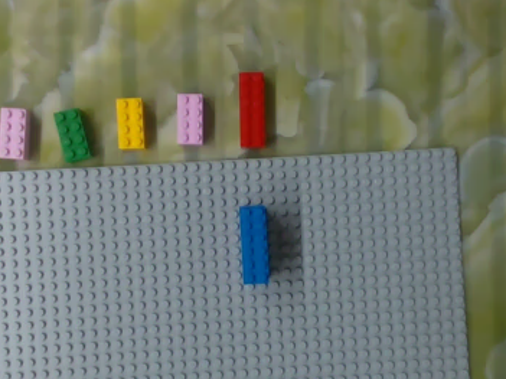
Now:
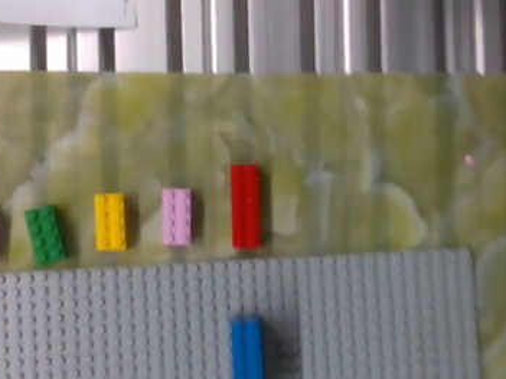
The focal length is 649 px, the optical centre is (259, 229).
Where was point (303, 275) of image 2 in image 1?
[304, 173]
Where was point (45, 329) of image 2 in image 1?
[73, 219]
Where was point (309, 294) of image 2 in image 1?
[309, 190]
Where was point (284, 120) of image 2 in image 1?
[287, 32]
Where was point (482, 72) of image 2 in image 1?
out of view
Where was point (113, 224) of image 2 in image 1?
[133, 125]
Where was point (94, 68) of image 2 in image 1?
out of view
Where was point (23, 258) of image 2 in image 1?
[53, 157]
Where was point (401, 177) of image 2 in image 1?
[393, 85]
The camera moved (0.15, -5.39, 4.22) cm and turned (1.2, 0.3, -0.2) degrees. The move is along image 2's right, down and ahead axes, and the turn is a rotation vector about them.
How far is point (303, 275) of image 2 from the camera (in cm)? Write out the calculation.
Match in image 1: (304, 173)
Lens distortion: small
Corrected for the turn = (304, 173) rotated by (-1.2, -0.3, 0.2) degrees = (301, 187)
Shift in y = 187 - 275 = -88 px
Pixels from centre = 187 - 229 = -42 px
Depth = (focal length × move down - pixels from centre × move ahead) / shift = (649 × (-5.39) - (-42) × 4.22) / (-88) = (-3498.11 - (-177.24)) / (-88) = -3320.87 / (-88) = 37.7 cm
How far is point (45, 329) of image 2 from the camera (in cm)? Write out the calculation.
Match in image 1: (73, 219)
Lens distortion: small
Corrected for the turn = (73, 219) rotated by (-1.2, -0.3, 0.2) degrees = (69, 232)
Shift in y = 232 - 329 = -97 px
Pixels from centre = 232 - 229 = 3 px
Depth = (focal length × move down - pixels from centre × move ahead) / shift = (649 × (-5.39) - 3 × 4.22) / (-97) = (-3498.11 - 12.66) / (-97) = -3510.77 / (-97) = 36.2 cm
